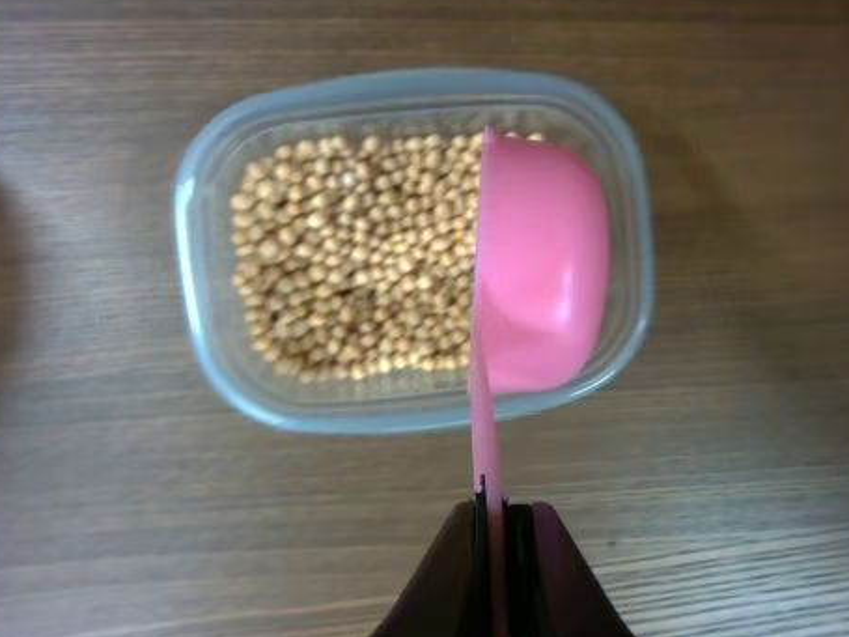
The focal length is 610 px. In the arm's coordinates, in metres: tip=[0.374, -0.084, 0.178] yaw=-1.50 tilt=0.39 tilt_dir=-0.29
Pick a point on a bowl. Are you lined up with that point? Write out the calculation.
Bowl: at (450, 101)
Where the gripper would land: (454, 376)
Offset right in the picture ≈ -0.002 m
Offset up in the picture ≈ 0.098 m
Picture right, in the arm's axes = (cos(yaw), sin(yaw)) = (cos(-1.50), sin(-1.50)) = (0.071, -0.997)
Picture up, in the arm's axes = (-sin(yaw), cos(yaw)) = (0.997, 0.071)
Move = offset right × picture right + offset up × picture up = -0.002 × (0.071, -0.997) + 0.098 × (0.997, 0.071) = (0.098, 0.009) m
New position = tip + move = (0.374, -0.084) + (0.098, 0.009) = (0.472, -0.075) m
Distance to move = √(0.098² + 0.009²) = 0.098 m
Lined up (within 0.02 m)? 0.098 ≥ 0.02, so no
